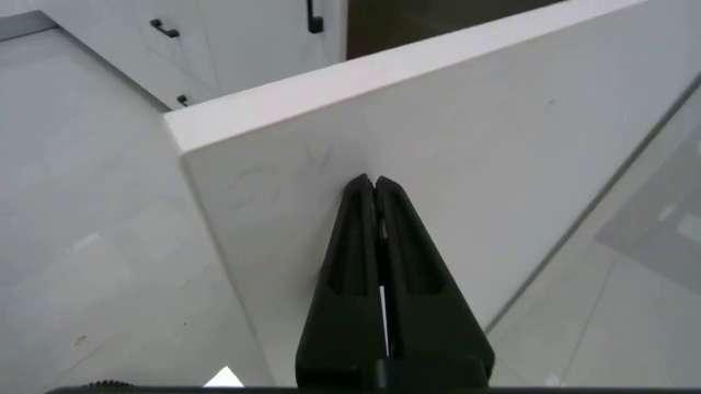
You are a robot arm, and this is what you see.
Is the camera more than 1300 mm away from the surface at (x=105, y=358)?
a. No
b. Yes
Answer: a. No
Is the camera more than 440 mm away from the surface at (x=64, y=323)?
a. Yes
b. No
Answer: a. Yes
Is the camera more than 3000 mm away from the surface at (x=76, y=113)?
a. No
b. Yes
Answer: a. No
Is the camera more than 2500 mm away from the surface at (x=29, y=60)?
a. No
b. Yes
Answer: a. No
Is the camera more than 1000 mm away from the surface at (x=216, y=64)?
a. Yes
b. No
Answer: b. No
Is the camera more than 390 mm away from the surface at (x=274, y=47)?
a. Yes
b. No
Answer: a. Yes
